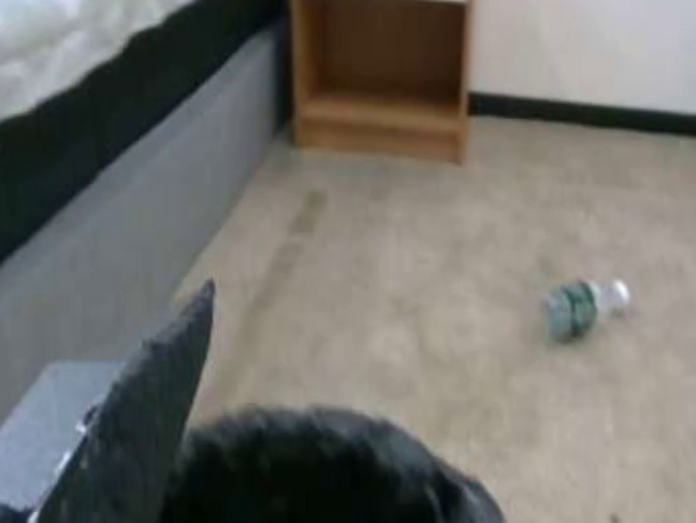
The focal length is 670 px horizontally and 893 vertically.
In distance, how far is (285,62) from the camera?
1.68 meters

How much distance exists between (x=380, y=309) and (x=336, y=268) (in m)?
0.13

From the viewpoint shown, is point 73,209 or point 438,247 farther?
point 438,247

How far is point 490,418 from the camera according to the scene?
2.870ft

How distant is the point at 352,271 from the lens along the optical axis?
116.9 cm

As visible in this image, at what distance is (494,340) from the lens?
39.78 inches

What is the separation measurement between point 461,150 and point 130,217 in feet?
2.77

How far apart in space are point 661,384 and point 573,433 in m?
0.18

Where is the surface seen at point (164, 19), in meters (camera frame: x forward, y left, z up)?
(1.099, 0.283, 0.282)

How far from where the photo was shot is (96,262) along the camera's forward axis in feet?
2.83

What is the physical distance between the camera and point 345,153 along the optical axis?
1581 millimetres

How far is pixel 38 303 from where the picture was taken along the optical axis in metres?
0.76

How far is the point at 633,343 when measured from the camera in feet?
3.29

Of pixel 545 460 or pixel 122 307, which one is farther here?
pixel 122 307

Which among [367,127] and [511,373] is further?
[367,127]

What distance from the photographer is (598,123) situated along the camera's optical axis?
1773 mm

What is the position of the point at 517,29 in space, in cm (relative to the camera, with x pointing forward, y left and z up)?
(173.9, -44.7, 45.3)

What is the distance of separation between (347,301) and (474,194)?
1.473 ft

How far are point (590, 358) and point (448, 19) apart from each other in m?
0.95

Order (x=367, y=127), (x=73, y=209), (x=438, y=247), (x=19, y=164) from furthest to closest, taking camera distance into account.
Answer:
(x=367, y=127), (x=438, y=247), (x=73, y=209), (x=19, y=164)

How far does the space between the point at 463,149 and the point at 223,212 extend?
58.3 centimetres

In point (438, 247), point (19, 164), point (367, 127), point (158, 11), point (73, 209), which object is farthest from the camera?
point (367, 127)

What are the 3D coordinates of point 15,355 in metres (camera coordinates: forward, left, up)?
(0.723, 0.342, -0.075)
